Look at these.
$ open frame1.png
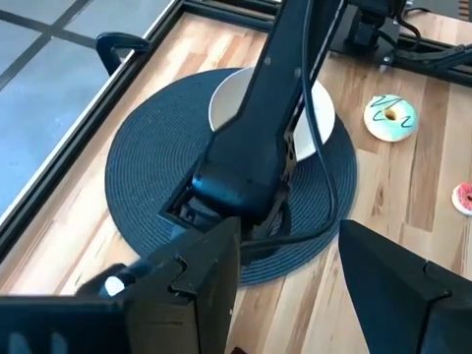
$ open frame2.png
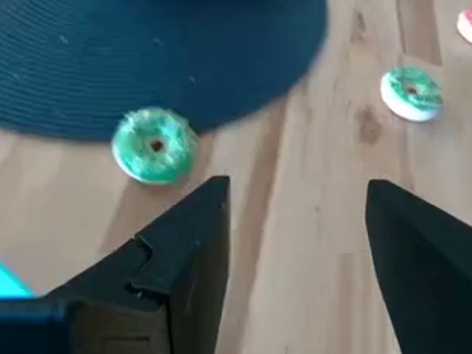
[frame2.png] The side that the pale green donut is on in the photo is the left.
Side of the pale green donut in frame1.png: right.
